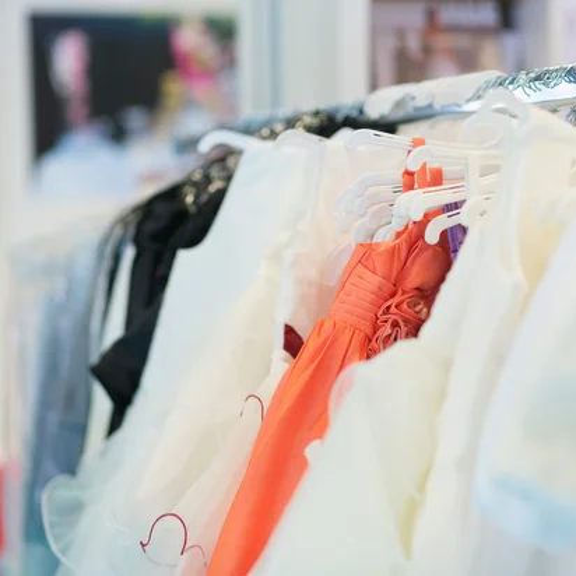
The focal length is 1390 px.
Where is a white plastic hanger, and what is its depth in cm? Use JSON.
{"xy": [394, 141], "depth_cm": 173.5}
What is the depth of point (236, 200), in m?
2.086
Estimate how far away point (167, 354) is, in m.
2.105
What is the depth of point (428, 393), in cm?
145.8
